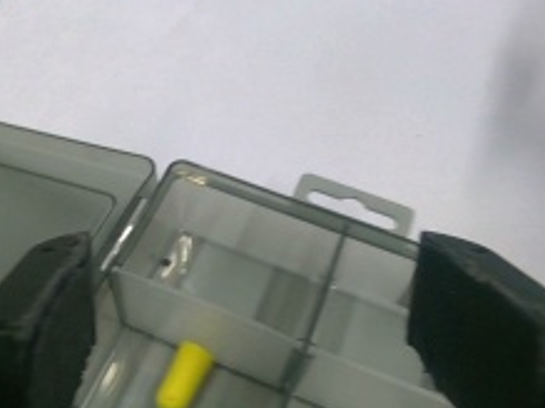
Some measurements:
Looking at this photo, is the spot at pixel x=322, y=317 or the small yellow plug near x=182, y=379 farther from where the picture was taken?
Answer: the spot at pixel x=322, y=317
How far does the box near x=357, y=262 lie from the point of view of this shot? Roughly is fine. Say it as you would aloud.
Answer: twenty centimetres
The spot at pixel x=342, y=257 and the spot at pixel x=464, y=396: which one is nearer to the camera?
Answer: the spot at pixel x=464, y=396
